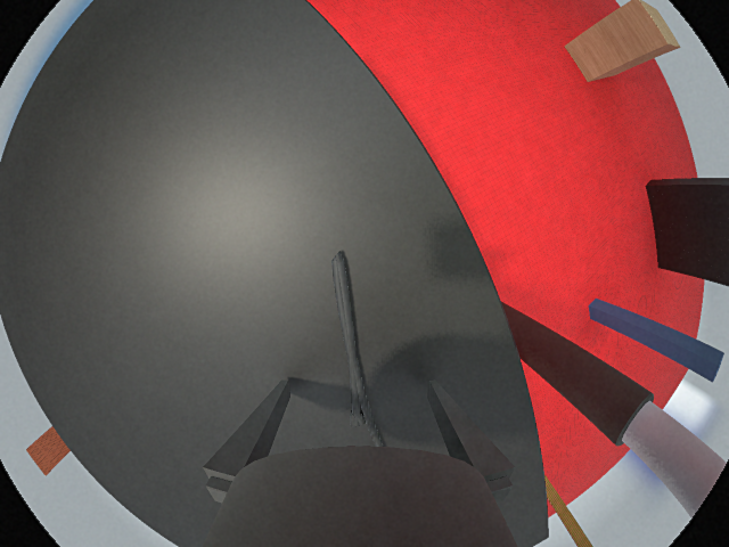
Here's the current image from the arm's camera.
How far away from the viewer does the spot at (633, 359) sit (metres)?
Estimated at 1.264m.

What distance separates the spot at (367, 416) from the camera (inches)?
About 5.4in from the camera.

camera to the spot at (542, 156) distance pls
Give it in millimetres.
956mm, roughly.

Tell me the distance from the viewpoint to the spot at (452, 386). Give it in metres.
Approximately 0.141m.

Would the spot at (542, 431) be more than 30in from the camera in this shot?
yep

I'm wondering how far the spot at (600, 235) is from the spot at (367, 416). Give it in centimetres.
Estimated: 170.2cm.

